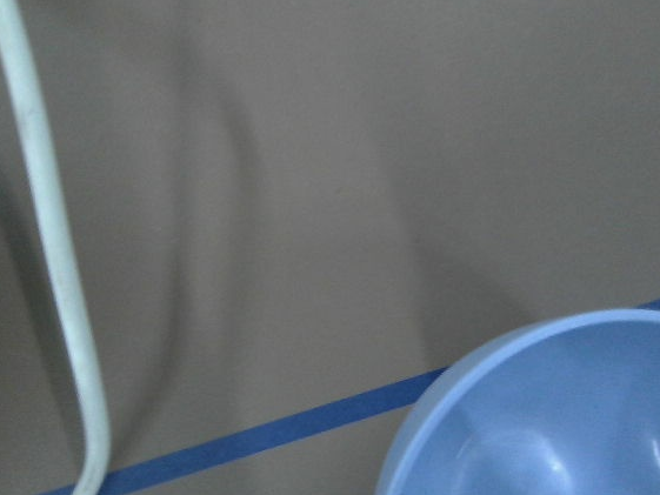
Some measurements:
Q1. I'd like the distance from the camera to the point at 48,11.
A) 101 millimeters
B) 52 millimeters
C) 197 millimeters
D) 27 millimeters
A1. C

Q2. Give the 3D distance separating the point at 624,88 and the point at 0,175.
A) 233 millimeters
B) 111 millimeters
C) 1021 millimeters
D) 488 millimeters
A2. A

Q3. If I'm looking through this camera, how far away is the point at 101,345?
A) 97 millimeters
B) 418 millimeters
C) 202 millimeters
A3. C

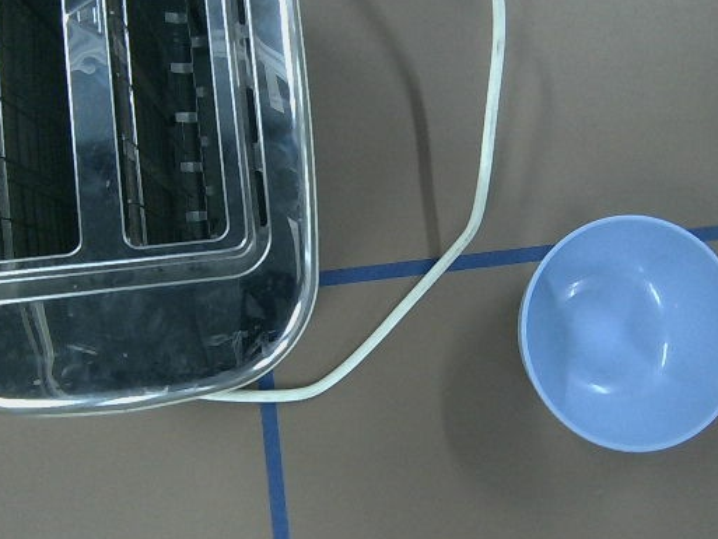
Q4. I'd like the distance from the camera to the point at 311,345.
A) 790 millimeters
B) 417 millimeters
C) 220 millimeters
A4. B

Q5. Give the 3D distance separating the point at 311,345 and the point at 70,346.
A) 278 millimeters
B) 390 millimeters
C) 141 millimeters
D) 198 millimeters
A5. D

Q6. If I'm looking through this camera, how far away is the point at 398,408?
A) 628 millimeters
B) 417 millimeters
A6. B

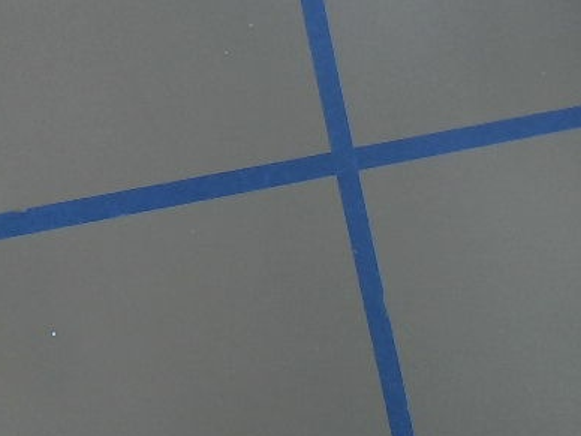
Q7. I'd like the distance from the camera to the point at 545,201.
A) 56 millimeters
B) 318 millimeters
C) 179 millimeters
D) 100 millimeters
A7. B

Q8. Give the 3D distance separating the point at 303,262 and the point at 574,60.
A) 91 millimeters
B) 160 millimeters
C) 52 millimeters
D) 29 millimeters
A8. B

Q9. If I'm looking through this camera, how far away is the point at 14,195?
A) 277 millimeters
B) 144 millimeters
A9. A

